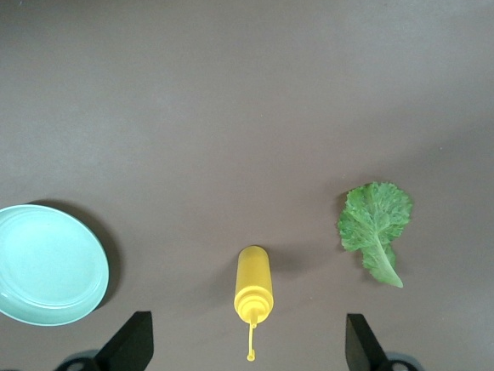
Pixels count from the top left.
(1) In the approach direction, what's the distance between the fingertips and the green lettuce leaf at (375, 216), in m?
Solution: 0.335 m
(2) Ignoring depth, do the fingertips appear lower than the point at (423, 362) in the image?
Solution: No
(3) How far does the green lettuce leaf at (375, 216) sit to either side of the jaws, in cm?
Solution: 16.8 cm to the right
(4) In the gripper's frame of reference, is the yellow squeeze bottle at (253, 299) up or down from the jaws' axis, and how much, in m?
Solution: 0.080 m down
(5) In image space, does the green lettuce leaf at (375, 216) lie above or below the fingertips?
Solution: Above
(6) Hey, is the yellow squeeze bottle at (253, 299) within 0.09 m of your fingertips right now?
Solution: No
